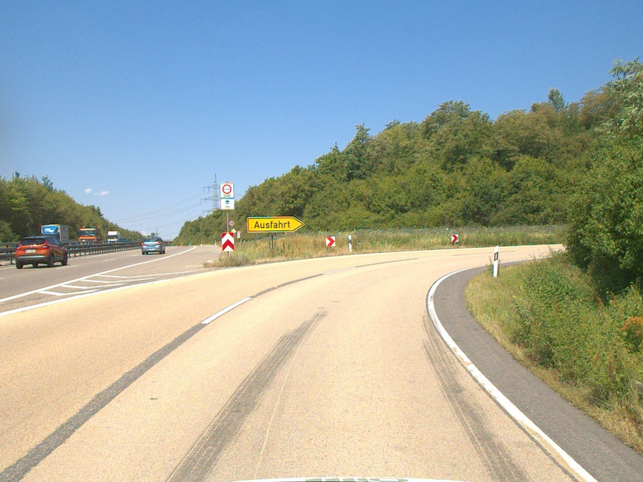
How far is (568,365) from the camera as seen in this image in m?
7.03

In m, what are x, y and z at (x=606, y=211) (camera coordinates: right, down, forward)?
(6.29, -0.62, 14.33)

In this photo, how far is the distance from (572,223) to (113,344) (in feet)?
46.0

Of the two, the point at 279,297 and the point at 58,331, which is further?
the point at 279,297

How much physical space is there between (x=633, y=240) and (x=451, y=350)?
6375mm

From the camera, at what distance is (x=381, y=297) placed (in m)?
14.6

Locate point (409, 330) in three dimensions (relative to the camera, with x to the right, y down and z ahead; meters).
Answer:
(1.37, 1.33, 10.09)

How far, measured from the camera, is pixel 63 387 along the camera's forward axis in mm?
6148

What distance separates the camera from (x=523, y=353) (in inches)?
326

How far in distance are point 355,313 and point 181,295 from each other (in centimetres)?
450

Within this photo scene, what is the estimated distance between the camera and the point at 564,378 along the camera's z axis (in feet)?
22.9

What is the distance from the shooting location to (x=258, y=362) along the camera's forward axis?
24.3 ft

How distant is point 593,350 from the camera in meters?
6.76

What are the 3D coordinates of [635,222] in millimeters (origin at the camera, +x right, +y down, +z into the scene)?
(6051, -346, 12512)

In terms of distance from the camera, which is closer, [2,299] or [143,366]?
[143,366]

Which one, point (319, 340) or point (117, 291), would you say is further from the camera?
point (117, 291)

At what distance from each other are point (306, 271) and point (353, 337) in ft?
41.4

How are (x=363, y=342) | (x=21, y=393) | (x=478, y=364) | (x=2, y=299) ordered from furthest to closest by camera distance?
(x=2, y=299), (x=363, y=342), (x=478, y=364), (x=21, y=393)

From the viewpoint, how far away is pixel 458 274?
71.0 feet

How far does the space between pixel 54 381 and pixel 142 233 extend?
49371 millimetres

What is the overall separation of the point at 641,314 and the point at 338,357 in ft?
15.3

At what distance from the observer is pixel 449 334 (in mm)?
9850

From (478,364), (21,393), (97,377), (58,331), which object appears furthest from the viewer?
(58,331)
